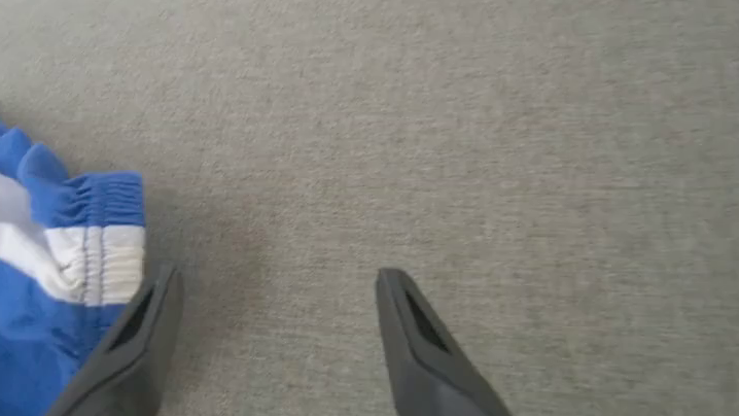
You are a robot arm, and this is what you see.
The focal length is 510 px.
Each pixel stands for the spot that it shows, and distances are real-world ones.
**How far are point (609, 344) and point (565, 81) from each other? Roughly is fine.**
10 cm

**How far are point (79, 340) and point (595, 410) from each other? Roughly is fine.**
15 cm

**How far are point (248, 89) and point (537, 24) from each other? Roughly is fine.**
13 cm

**Point (79, 340) vs point (609, 344): is the first one farther from the camera? (Y/N)**
N

**is point (565, 81) closer than 40 cm to the camera
(Y/N)**
Y

**whats closer to the camera point (595, 410) or point (248, 89)**
point (595, 410)

**Tell me the distance between the camera and point (537, 24). Roughly is fine.**
24 cm

